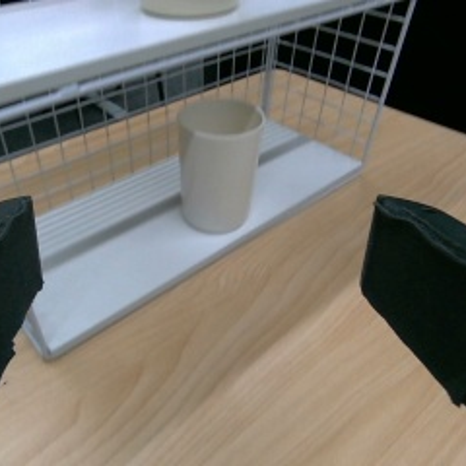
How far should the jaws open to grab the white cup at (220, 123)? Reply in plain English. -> The breadth of the white cup at (220, 123) is about 6.3 cm.
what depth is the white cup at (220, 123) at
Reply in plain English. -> The z-distance from the camera to the white cup at (220, 123) is 38.2 cm.
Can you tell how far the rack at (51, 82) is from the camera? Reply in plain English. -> The camera sees the rack at (51, 82) at a depth of 20.3 cm.
